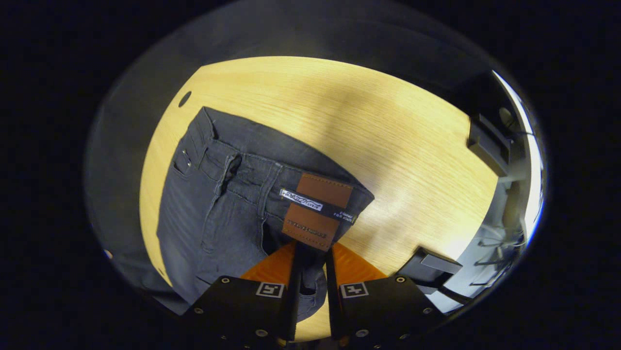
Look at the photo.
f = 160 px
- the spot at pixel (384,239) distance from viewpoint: 0.122 m
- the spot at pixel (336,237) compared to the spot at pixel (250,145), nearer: the spot at pixel (336,237)
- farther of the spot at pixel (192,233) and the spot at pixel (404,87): the spot at pixel (192,233)
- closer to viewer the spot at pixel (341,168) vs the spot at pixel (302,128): the spot at pixel (341,168)
